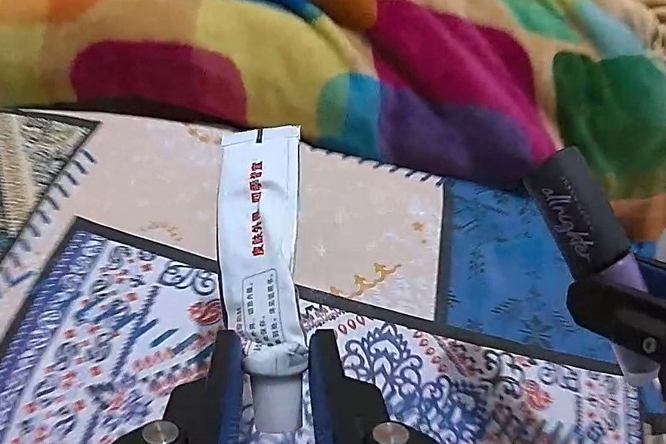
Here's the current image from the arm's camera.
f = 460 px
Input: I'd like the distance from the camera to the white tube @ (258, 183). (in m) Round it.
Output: 0.15 metres
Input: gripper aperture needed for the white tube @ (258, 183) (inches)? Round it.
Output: 1 inch
